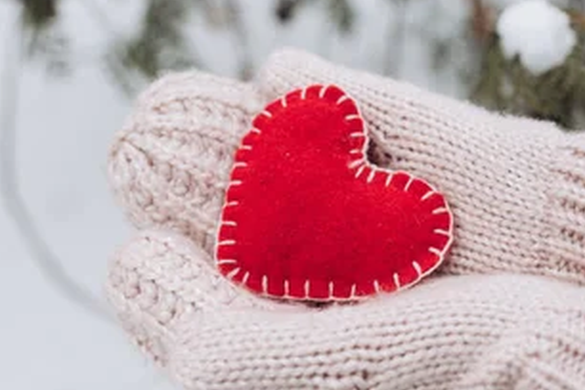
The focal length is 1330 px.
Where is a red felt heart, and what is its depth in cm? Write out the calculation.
Pixel: (324, 207)
Edges: (236, 157), (433, 270)
Size in the image = √((433 − 236)² + (270 − 157)²) = 227 px
Physical size ≈ 10.0 cm
Distance from the camera = focal length × physical size / size in the image = 1330 × 10.0 / 227 = 58.6 cm
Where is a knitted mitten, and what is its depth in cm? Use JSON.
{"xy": [413, 358], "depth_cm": 53.7}
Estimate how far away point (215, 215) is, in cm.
60.2
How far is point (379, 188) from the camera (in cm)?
58.8
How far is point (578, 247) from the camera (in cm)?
58.2
